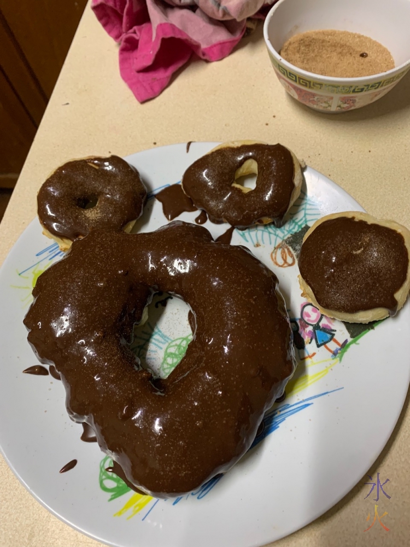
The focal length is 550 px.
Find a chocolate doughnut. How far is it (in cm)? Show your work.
Position in the image: (204, 377)
Edge pixels: (83, 239), (241, 455)
Size in the image = √((241 − 83)² + (455 − 239)²) = 268 px
True size ≈ 16.0 cm
Depth = focal length × true size ÷ size in the image = 550 × 16.0 ÷ 268 = 32.8 cm
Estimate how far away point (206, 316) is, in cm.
33.8
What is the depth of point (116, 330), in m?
0.346
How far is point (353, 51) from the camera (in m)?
0.417
